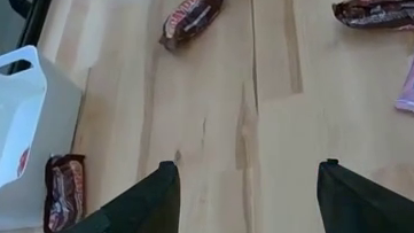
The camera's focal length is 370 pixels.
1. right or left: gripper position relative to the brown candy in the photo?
Left
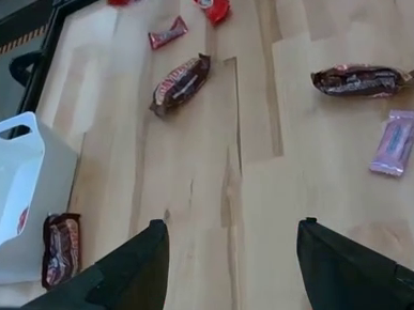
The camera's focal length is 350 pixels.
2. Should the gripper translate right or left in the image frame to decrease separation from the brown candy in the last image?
Right
